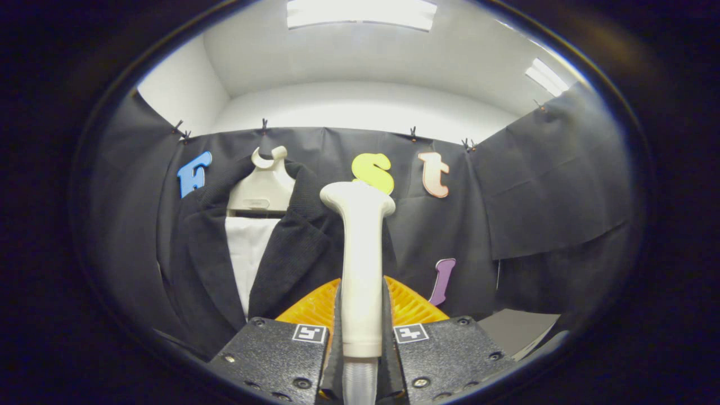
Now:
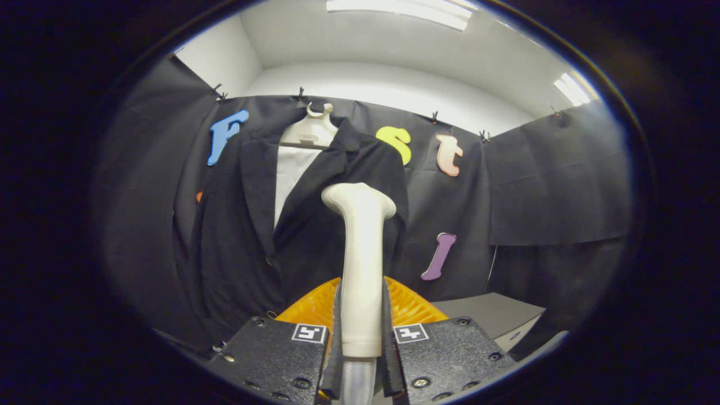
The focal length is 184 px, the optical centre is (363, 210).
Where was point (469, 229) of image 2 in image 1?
[469, 248]
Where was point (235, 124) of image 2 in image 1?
[200, 168]
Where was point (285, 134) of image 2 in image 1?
[232, 200]
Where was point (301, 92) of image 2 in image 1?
[265, 124]
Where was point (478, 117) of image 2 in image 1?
[462, 127]
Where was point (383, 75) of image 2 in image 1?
[350, 93]
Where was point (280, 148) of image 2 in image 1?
[227, 222]
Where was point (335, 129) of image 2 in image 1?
[292, 183]
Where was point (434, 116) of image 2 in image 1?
[412, 132]
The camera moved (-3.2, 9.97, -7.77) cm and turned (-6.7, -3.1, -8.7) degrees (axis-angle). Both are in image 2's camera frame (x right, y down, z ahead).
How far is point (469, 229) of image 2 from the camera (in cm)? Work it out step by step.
In image 1: (469, 248)
Lens distortion: too large to triangulate
Estimated depth ≈ 88.7 cm
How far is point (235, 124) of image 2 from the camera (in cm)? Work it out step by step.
In image 1: (200, 168)
Lens distortion: too large to triangulate
Estimated depth ≈ 69.2 cm
